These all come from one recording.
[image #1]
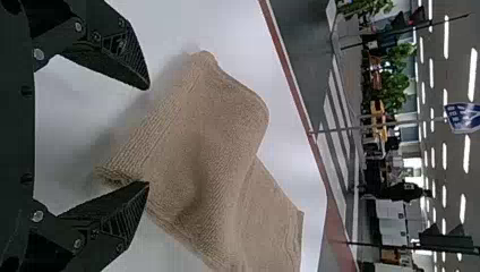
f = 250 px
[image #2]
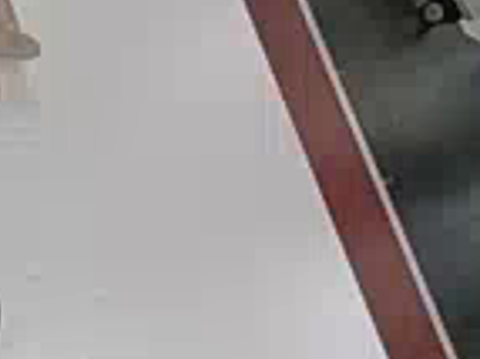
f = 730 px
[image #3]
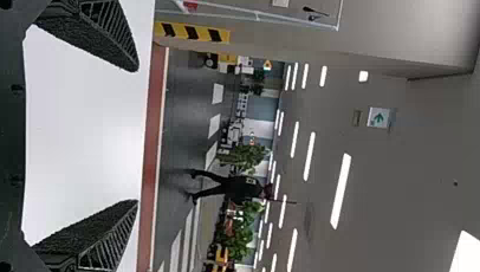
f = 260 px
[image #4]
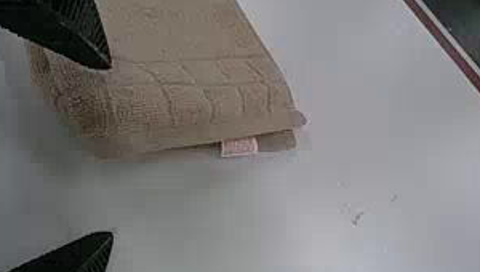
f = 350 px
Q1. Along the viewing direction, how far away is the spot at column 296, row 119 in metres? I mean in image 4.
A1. 0.3

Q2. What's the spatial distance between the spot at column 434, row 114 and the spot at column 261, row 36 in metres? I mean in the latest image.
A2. 0.2

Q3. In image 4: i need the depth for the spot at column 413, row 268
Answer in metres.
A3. 0.3

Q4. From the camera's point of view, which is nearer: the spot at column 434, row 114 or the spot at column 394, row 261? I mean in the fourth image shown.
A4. spot at column 394, row 261

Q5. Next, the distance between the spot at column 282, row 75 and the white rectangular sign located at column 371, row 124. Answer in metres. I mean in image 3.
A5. 6.9

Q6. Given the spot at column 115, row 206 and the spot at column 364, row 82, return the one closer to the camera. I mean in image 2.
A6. spot at column 115, row 206

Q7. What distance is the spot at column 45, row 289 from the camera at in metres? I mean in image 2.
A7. 0.3

